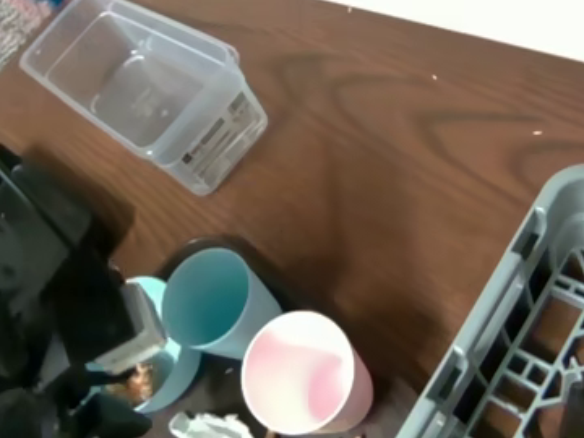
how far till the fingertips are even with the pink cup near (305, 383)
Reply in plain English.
Counting only the direction the gripper points, the pink cup near (305, 383) is ahead of the jaw tips by 221 millimeters.
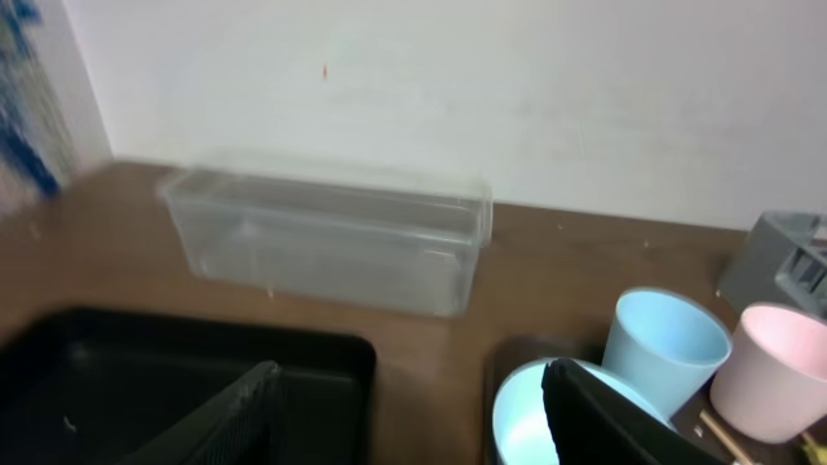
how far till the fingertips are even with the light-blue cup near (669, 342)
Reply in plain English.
Counting only the direction the gripper points, the light-blue cup near (669, 342) is ahead of the jaw tips by 195 millimeters.
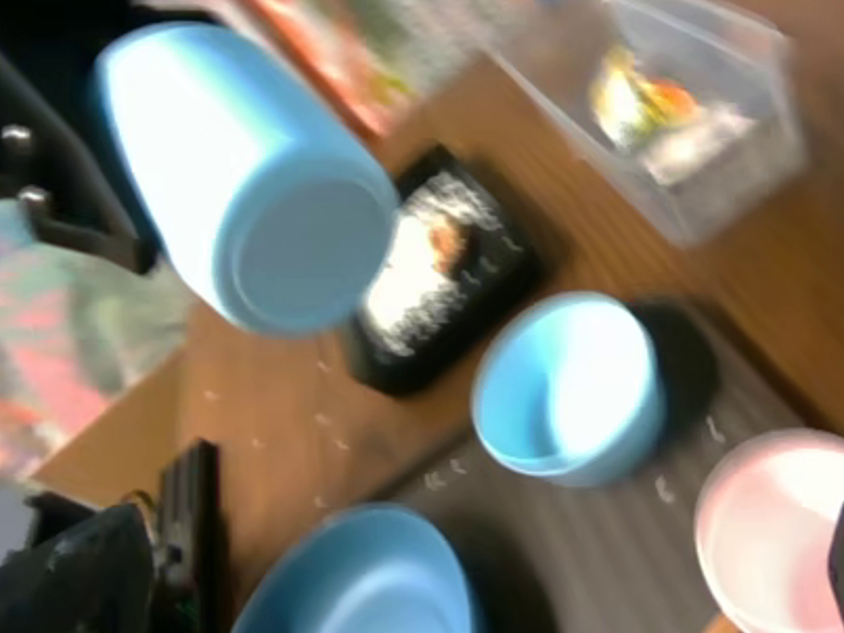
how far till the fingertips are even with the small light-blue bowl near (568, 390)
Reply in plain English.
Counting only the direction the gripper points, the small light-blue bowl near (568, 390) is ahead of the jaw tips by 328 millimeters.
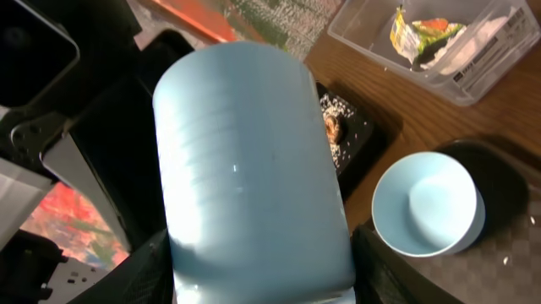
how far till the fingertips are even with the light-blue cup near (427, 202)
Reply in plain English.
Counting only the direction the gripper points, the light-blue cup near (427, 202) is ahead of the jaw tips by 211 millimeters.
